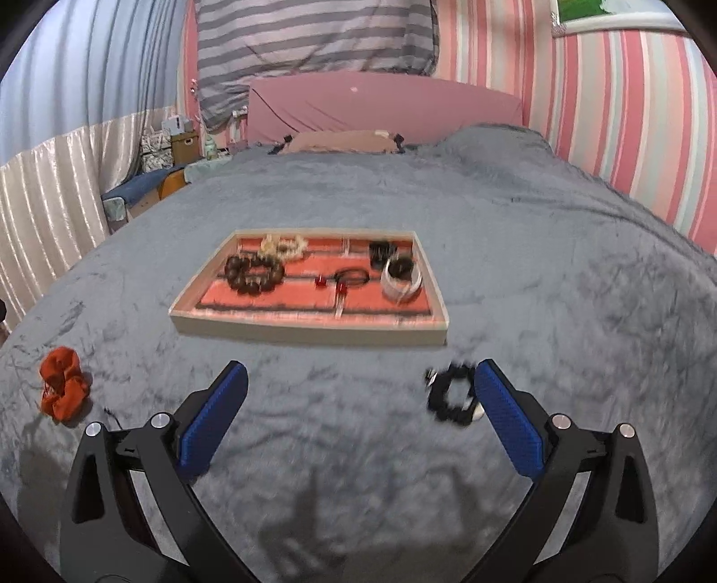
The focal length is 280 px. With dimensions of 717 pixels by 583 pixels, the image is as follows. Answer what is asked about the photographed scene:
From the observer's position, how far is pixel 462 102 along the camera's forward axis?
1515 mm

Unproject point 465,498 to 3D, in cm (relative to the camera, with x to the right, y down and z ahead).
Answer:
(8.7, 17.3, 16.4)

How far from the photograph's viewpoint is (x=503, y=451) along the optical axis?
0.633ft

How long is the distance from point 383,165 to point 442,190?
0.392m

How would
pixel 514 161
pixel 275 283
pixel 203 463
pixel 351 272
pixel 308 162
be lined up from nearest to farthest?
1. pixel 203 463
2. pixel 275 283
3. pixel 351 272
4. pixel 514 161
5. pixel 308 162

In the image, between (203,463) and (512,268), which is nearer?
(203,463)

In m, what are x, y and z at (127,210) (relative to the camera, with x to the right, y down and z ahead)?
(-1.440, -0.469, 1.224)

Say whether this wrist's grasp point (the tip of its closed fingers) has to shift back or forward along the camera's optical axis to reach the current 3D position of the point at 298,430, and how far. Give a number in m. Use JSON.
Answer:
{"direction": "forward", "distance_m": 0.085}

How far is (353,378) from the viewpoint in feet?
0.869

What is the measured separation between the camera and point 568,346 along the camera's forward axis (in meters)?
0.283

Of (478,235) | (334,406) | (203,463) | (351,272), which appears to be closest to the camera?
(203,463)

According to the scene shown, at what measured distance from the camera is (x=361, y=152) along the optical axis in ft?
4.663

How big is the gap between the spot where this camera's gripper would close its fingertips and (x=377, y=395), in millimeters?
139

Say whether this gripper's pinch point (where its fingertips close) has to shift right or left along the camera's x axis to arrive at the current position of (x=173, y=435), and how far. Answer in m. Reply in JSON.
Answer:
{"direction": "left", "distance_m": 0.055}

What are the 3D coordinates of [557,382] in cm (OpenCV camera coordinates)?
(22.6, 11.1, 24.2)

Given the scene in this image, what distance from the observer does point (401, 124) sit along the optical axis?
1628 mm

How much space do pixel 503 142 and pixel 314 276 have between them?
1472 millimetres

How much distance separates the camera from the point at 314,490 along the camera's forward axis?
0.560 ft

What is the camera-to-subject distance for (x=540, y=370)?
0.260 meters

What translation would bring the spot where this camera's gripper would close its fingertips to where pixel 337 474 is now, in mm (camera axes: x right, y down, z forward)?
(-18, 114, 54)

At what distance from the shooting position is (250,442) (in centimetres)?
19.9

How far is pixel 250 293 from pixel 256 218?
12.48 inches

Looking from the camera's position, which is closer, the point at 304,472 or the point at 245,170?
the point at 304,472

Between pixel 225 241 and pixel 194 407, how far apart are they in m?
0.430

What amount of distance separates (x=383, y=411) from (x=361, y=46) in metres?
2.091

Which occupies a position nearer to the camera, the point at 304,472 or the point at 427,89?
the point at 304,472

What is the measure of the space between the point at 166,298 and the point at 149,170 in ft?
6.302
